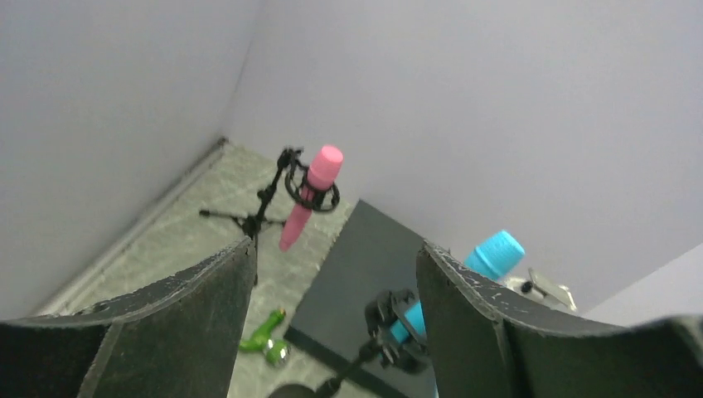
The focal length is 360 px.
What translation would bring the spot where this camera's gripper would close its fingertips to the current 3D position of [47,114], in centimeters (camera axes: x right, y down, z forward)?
(-29.5, -10.4, 20.3)

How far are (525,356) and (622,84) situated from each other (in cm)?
89.5

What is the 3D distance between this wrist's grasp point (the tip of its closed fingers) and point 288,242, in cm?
52.3

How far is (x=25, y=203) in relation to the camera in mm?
387

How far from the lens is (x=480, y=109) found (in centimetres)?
81.1

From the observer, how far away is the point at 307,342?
0.611 m

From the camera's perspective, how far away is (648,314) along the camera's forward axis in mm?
912

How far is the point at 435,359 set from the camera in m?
0.113

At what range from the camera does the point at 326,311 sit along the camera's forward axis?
0.652m

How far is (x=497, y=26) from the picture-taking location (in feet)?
2.338

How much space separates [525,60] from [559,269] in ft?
1.995

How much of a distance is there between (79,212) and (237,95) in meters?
0.510

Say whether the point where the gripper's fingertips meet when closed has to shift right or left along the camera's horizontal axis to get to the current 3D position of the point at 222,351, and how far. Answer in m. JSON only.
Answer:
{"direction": "left", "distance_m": 0.033}

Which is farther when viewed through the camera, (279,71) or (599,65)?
(279,71)

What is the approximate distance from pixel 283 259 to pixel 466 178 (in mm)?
500

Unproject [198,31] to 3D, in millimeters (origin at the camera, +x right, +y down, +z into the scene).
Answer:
(-239, -267, 558)

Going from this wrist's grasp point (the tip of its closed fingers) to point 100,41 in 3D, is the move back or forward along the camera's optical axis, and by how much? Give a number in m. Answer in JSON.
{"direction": "forward", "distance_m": 0.222}

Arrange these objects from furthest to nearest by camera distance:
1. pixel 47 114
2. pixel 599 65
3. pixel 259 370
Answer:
pixel 599 65 → pixel 259 370 → pixel 47 114

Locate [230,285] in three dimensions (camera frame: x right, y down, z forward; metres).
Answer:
(-0.039, 0.027, 0.115)

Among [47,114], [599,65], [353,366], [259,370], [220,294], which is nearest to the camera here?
[220,294]

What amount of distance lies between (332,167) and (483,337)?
1.573 ft

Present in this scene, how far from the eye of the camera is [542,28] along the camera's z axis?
0.699 metres

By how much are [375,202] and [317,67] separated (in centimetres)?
39.0

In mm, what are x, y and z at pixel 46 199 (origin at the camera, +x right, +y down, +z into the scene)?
(-357, -2, 415)

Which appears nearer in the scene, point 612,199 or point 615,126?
point 615,126

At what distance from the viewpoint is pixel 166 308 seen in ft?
0.247
